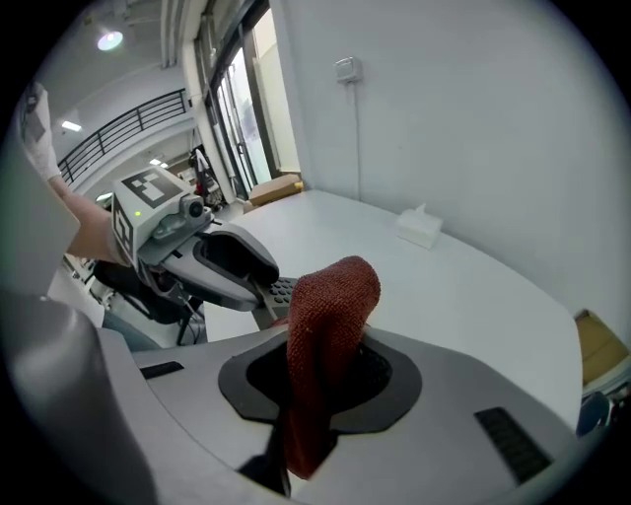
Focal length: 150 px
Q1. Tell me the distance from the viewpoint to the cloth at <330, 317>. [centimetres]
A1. Approximately 6.2cm.

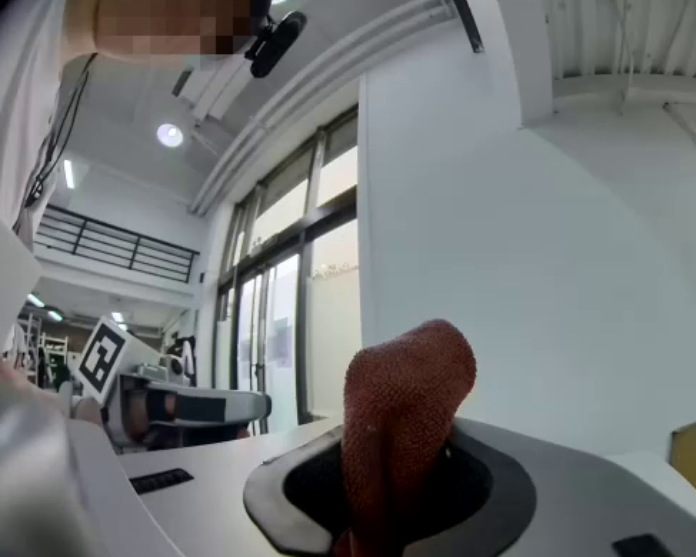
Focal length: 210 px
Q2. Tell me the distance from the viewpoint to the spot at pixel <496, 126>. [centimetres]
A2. Approximately 97.3cm.

